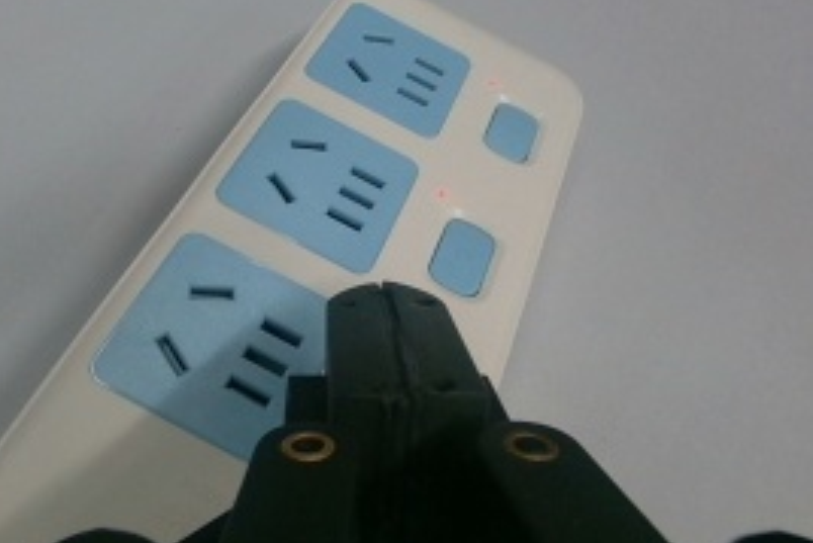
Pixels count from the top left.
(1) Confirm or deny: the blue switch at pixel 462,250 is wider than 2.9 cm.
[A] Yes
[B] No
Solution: [B]
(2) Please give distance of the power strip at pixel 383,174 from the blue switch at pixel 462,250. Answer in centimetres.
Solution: 2 cm
